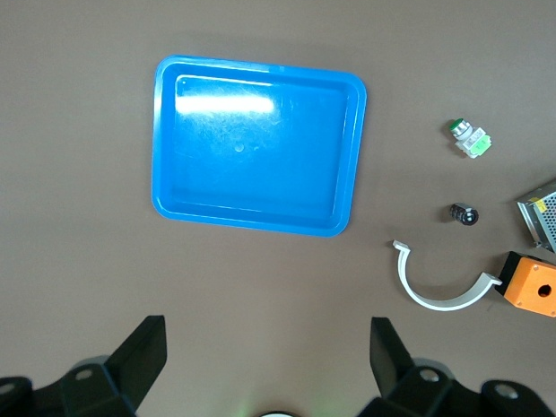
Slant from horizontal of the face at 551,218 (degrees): 7
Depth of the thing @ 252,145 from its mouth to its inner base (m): 0.026
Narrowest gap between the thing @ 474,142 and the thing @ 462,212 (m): 0.076
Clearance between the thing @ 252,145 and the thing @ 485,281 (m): 0.086
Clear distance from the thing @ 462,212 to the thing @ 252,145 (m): 0.167
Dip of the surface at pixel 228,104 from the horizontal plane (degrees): 0
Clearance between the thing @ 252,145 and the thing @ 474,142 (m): 0.140
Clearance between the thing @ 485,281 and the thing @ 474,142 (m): 0.172
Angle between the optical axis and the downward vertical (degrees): 13
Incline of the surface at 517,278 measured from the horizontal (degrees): 83
